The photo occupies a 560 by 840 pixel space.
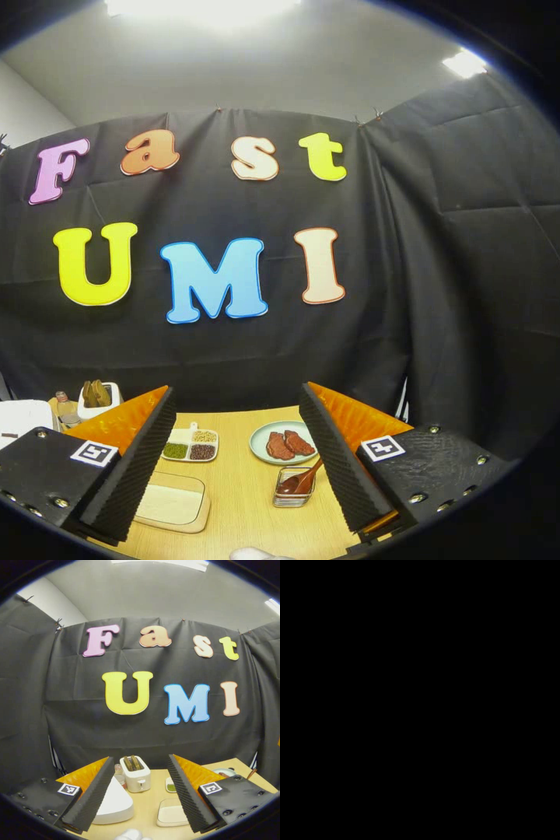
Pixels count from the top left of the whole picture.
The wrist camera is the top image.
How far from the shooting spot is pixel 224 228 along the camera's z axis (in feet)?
2.757

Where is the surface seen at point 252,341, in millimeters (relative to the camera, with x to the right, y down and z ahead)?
(-91, 241, 852)

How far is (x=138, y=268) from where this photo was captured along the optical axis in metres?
0.752

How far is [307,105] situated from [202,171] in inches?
34.46

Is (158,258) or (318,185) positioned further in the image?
(318,185)

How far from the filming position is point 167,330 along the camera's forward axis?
77.5cm

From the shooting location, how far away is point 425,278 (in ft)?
2.758

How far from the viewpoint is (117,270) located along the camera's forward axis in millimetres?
722

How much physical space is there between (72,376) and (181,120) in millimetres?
1296

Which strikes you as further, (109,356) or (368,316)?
(368,316)

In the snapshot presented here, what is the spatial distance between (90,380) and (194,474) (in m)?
0.592

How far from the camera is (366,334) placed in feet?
3.160

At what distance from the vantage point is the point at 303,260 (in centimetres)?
91.8

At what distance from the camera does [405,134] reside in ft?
2.810

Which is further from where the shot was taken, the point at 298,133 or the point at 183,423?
the point at 298,133

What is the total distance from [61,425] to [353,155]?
5.205 ft

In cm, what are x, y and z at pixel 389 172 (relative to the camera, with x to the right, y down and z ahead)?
(52.9, -55.4, 99.1)
